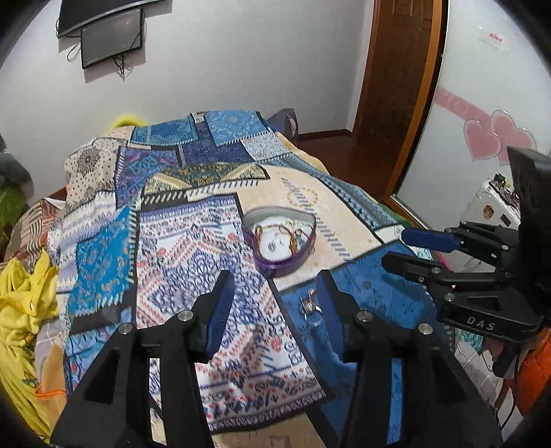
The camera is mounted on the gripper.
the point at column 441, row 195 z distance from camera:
89 centimetres
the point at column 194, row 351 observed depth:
6 centimetres
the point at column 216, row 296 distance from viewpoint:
9 centimetres
